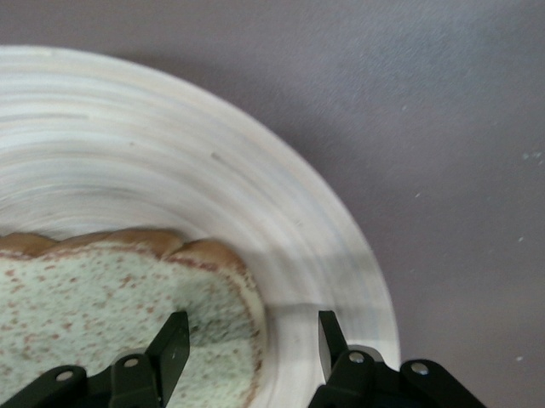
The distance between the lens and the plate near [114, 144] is 13.9 centimetres.
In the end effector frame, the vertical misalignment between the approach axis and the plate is 8.8 centimetres up.
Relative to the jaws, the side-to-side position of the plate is 5.7 centimetres left.
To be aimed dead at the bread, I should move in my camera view up.
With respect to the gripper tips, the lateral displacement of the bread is 7.8 centimetres left.
